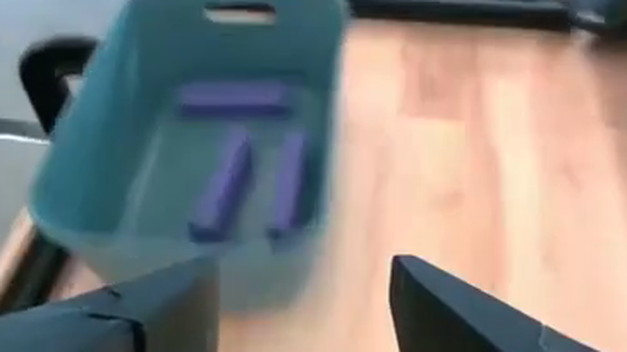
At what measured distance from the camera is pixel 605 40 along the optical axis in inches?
17.39

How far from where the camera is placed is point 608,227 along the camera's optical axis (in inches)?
13.19

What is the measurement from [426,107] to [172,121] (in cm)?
17.6

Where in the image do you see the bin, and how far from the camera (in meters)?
(188, 181), 0.348 meters

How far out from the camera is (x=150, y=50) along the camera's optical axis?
0.36 metres

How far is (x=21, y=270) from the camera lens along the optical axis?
0.962 feet

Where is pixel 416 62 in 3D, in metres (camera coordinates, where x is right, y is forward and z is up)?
(0.075, 0.427, 0.084)

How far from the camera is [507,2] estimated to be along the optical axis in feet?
1.45

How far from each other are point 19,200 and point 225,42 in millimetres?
1215

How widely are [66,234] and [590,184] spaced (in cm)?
30.1

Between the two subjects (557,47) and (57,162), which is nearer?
(57,162)

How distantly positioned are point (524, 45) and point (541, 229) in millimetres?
169

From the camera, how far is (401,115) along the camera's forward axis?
0.39 m

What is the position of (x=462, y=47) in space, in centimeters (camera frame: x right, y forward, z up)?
(11.2, 43.8, 9.8)

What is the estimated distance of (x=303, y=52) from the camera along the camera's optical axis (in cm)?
37.8

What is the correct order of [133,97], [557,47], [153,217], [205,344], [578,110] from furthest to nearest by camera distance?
[557,47], [578,110], [133,97], [153,217], [205,344]

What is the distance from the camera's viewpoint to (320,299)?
303 mm

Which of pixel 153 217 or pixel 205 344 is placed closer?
pixel 205 344
